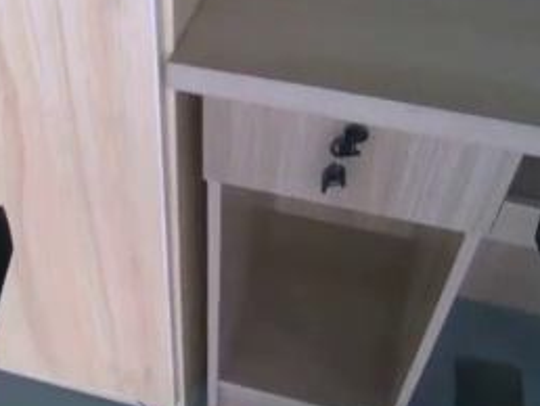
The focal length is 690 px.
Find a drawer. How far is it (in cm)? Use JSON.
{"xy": [432, 181], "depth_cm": 64.6}
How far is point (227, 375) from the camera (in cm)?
104.9
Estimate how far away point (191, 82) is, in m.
0.62
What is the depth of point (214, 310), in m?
0.90
